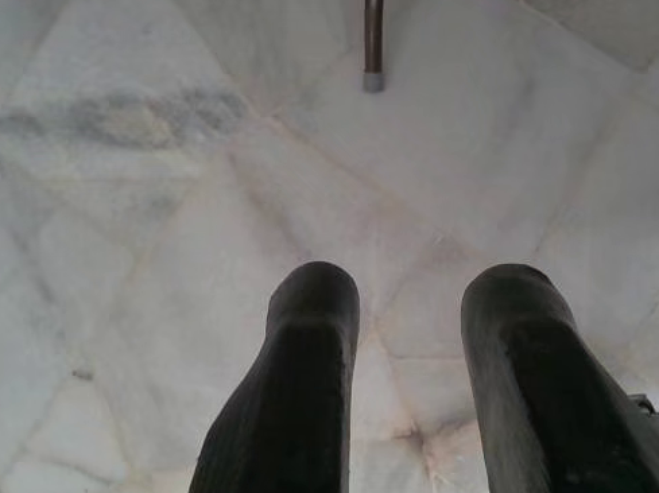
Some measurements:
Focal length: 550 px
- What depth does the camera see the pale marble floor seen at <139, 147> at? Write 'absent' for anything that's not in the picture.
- 73 centimetres
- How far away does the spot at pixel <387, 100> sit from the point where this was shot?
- 65 centimetres
